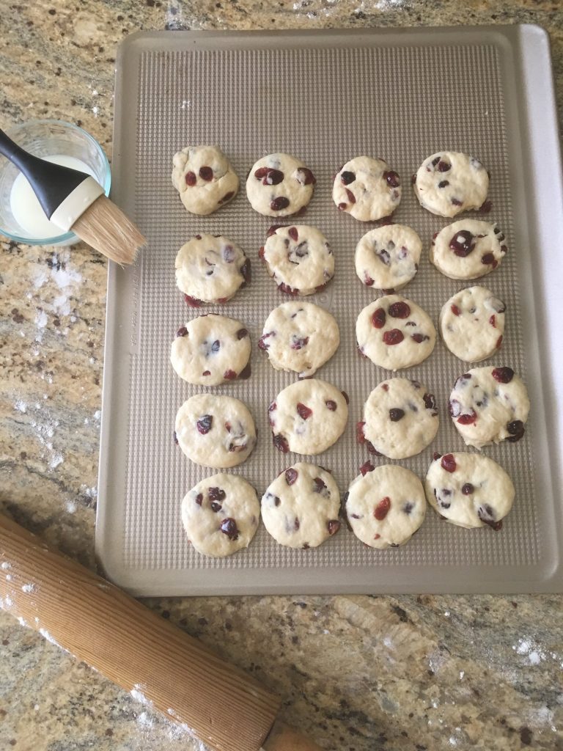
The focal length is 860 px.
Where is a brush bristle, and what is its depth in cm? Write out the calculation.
Pixel: (108, 231)
Edges: (85, 211), (135, 254)
Span in pixels = √((135 − 85)² + (254 − 211)²) = 66 px
True span ≈ 5.0 cm
Depth = focal length × true span ÷ span in pixels = 860 × 5.0 ÷ 66 = 65.2 cm
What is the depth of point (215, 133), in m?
0.699
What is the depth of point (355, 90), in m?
0.702
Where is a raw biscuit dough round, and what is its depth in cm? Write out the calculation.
Pixel: (302, 506)
Edges: (289, 546), (314, 464)
Span in pixels = √((314 − 289)² + (546 − 464)²) = 86 px
True span ≈ 6.3 cm
Depth = focal length × true span ÷ span in pixels = 860 × 6.3 ÷ 86 = 63.0 cm
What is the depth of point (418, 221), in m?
0.685
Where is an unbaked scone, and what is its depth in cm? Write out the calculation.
Pixel: (469, 490)
Edges: (428, 471), (509, 508)
Span in pixels = √((509 − 428)² + (508 − 471)²) = 89 px
True span ≈ 6.6 cm
Depth = focal length × true span ÷ span in pixels = 860 × 6.6 ÷ 89 = 63.8 cm
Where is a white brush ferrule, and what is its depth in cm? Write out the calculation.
Pixel: (76, 204)
Edges: (56, 224), (97, 182)
Span in pixels = √((97 − 56)² + (224 − 182)²) = 59 px
True span ≈ 4.3 cm
Depth = focal length × true span ÷ span in pixels = 860 × 4.3 ÷ 59 = 62.7 cm
